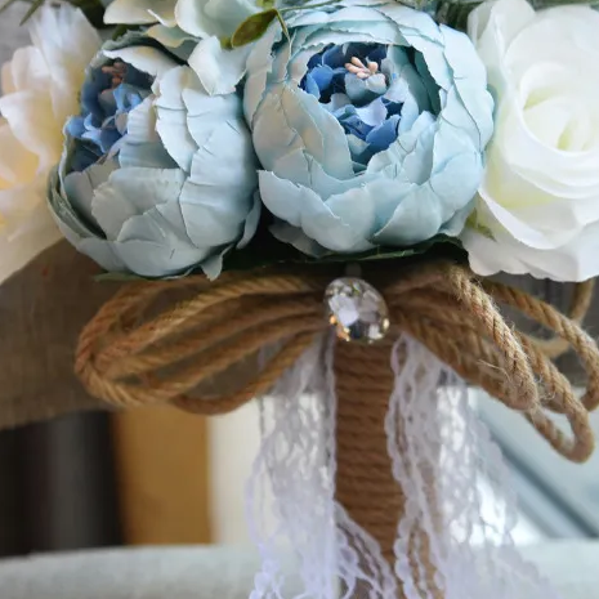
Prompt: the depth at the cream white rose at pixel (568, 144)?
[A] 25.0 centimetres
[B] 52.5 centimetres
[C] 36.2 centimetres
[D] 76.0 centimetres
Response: B

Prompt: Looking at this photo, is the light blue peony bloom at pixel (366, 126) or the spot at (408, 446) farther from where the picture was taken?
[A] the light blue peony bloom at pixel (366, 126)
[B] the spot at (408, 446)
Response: B

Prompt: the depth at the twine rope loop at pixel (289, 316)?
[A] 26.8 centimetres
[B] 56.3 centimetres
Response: B

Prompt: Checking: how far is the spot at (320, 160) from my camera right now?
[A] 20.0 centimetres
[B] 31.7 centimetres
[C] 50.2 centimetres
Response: C

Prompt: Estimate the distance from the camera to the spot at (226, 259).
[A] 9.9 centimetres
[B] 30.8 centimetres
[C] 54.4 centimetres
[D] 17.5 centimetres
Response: C

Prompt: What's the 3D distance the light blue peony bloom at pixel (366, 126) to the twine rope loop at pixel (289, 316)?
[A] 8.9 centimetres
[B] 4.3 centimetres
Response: A

